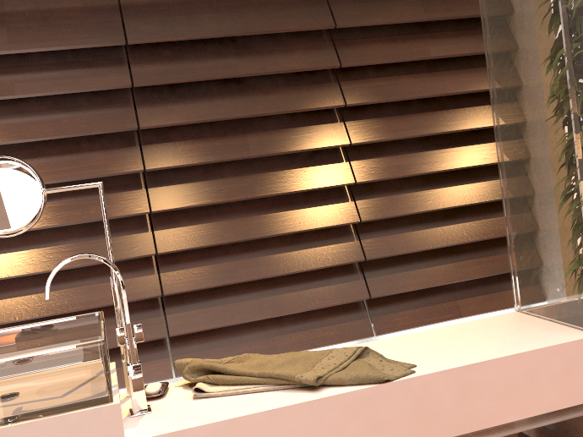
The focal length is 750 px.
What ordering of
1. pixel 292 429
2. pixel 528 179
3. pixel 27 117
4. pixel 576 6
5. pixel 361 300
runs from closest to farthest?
pixel 292 429, pixel 576 6, pixel 528 179, pixel 27 117, pixel 361 300

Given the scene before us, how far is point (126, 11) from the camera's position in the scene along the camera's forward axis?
3402 mm

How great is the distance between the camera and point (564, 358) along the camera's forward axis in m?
1.70

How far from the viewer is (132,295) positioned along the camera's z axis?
3389mm

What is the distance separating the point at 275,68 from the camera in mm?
3507

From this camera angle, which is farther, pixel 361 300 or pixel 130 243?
pixel 361 300

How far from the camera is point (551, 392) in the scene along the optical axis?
1.70m

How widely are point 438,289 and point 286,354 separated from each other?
2.22m

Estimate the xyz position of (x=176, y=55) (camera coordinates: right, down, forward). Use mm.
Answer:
(-529, -750, 3450)

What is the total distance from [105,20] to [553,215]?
2305 millimetres

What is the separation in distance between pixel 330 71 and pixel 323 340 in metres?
1.31

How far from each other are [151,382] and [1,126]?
1298mm

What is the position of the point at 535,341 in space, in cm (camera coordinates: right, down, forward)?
(57, 29, 175)

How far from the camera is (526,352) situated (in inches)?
66.1

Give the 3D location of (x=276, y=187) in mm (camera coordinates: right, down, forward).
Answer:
(-69, -148, 3539)

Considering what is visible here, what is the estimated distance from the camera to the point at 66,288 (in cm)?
336

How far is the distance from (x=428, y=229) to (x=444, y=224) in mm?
93

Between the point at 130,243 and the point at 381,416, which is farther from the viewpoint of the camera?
the point at 130,243

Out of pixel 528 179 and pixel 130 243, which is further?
pixel 130 243

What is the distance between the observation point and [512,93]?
6.25ft

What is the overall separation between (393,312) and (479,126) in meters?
1.04

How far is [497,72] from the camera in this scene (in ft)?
6.43

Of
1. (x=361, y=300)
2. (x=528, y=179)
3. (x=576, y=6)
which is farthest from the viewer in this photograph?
(x=361, y=300)
